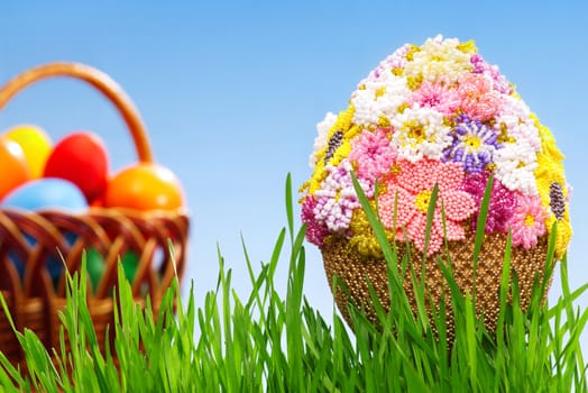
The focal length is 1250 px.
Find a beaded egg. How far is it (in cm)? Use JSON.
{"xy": [444, 160], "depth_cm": 45.1}
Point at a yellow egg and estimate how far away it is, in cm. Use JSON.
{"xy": [31, 146], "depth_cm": 82.5}
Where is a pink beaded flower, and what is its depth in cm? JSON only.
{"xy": [419, 199], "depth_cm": 44.8}
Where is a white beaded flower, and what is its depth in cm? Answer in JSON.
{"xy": [420, 134], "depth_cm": 45.5}
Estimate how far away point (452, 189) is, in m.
0.446
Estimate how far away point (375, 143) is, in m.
0.456
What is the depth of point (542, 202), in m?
0.459
